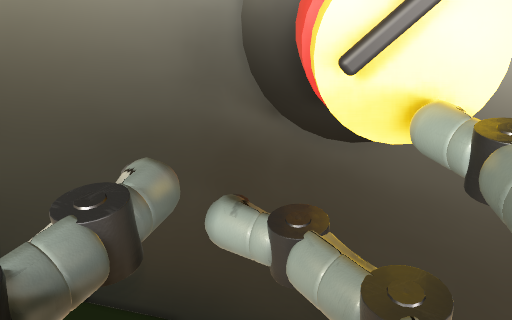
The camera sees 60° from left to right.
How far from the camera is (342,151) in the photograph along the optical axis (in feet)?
0.77

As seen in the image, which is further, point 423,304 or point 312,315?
point 312,315

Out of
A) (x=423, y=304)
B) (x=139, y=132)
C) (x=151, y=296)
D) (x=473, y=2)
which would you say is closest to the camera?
(x=423, y=304)

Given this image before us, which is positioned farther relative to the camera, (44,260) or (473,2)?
(473,2)

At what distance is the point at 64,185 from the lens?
243mm

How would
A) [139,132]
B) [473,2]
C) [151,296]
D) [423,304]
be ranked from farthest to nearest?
[151,296] → [139,132] → [473,2] → [423,304]

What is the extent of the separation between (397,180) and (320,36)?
0.14 m

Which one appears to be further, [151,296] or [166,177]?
[151,296]

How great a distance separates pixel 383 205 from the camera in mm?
248

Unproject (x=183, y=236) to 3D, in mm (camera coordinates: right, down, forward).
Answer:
(-43, 45, 258)

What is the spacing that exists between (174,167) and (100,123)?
0.04 meters

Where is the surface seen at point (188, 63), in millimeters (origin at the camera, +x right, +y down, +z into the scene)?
(-33, -47, 212)

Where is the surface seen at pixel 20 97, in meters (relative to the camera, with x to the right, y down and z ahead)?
(-0.118, -0.031, 0.220)

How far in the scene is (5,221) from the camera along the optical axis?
0.25 metres

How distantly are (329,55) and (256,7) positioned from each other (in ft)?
0.18

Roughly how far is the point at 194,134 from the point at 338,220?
96 millimetres

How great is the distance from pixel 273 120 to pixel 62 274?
15.1 centimetres

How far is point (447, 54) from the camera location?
123 millimetres

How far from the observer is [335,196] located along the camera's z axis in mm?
246

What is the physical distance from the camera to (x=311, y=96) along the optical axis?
7.26 inches

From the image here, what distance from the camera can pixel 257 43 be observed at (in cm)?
17.7

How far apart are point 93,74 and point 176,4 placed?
54 millimetres

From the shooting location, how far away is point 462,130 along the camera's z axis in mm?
106
